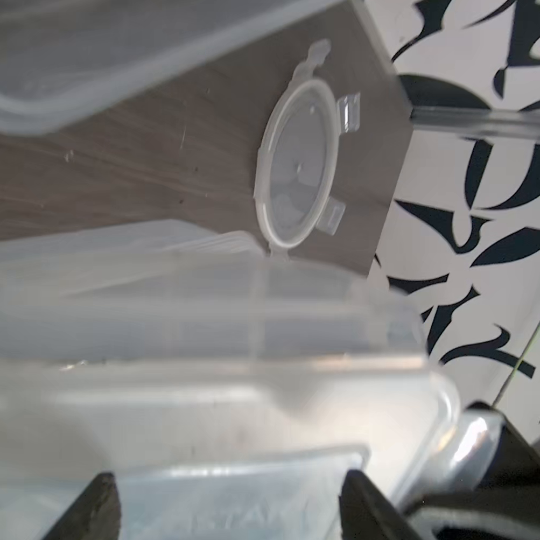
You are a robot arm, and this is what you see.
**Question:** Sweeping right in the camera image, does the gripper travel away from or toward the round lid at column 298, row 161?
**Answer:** toward

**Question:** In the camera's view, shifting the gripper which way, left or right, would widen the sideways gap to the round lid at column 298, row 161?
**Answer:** left

